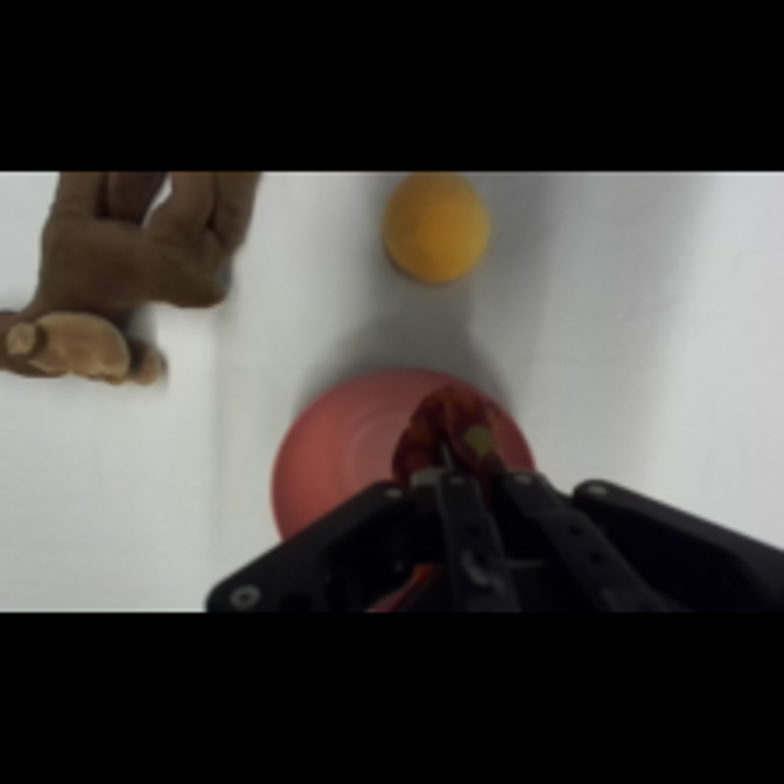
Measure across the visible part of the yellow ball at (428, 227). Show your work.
True size ~ 6.1 cm
Edge pixels: (386, 227), (488, 227)
Size in the image = 488 - 386 = 102 px
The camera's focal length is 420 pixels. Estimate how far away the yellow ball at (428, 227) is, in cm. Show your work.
Distance = focal length * true size / size in the image = 420 * 6.1 / 102 = 25.1 cm
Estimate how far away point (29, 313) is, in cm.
26.4
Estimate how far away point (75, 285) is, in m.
0.260
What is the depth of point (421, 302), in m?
0.310
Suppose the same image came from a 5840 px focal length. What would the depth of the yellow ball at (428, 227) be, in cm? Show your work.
Distance = focal length * true size / size in the image = 5840 * 6.1 / 102 = 349.3 cm
